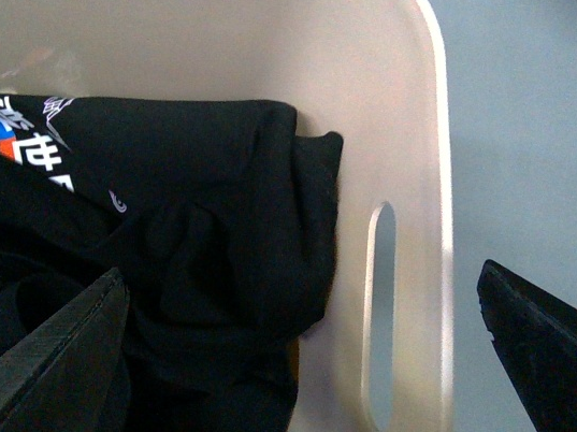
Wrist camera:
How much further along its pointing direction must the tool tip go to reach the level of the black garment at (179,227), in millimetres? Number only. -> 146
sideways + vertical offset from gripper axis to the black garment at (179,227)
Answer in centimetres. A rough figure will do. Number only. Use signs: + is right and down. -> -6, 9
